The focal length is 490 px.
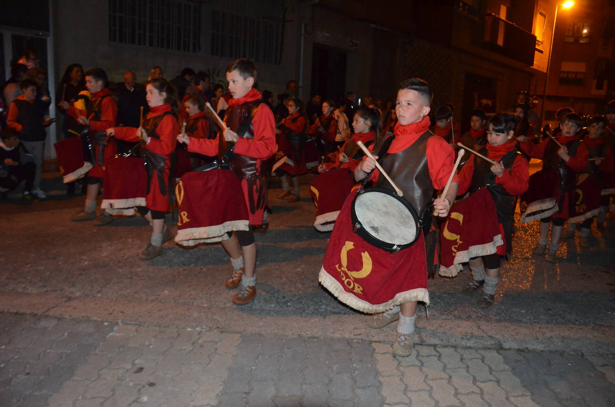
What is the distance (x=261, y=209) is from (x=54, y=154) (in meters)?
7.87

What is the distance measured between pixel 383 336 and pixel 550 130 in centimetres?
386

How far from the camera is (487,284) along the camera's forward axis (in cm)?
437

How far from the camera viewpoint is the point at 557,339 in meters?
3.73

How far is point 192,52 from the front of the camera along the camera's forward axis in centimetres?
1270

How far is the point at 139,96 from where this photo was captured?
8312mm

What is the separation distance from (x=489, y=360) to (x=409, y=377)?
2.16 feet

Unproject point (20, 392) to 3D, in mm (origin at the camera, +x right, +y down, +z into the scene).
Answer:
(-1624, 1074, 2787)

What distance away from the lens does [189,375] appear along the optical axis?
9.89ft

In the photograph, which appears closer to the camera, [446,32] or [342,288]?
[342,288]

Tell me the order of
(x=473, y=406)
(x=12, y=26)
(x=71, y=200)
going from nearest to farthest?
(x=473, y=406) → (x=71, y=200) → (x=12, y=26)

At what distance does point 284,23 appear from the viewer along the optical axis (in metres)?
15.0

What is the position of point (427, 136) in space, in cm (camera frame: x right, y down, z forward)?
(75, -42, 308)

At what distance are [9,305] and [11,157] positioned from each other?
443 cm

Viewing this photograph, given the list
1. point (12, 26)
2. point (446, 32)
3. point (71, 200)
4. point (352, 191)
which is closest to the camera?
point (352, 191)

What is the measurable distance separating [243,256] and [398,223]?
5.32ft

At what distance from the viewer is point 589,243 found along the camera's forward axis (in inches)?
267

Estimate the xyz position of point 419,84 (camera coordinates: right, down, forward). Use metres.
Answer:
(0.70, -0.75, 3.10)

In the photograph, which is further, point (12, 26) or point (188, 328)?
point (12, 26)

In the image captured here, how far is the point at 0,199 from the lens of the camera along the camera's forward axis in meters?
7.54

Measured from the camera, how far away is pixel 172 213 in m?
6.51

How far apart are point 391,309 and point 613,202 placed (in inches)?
327

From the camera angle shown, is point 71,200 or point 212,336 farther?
point 71,200
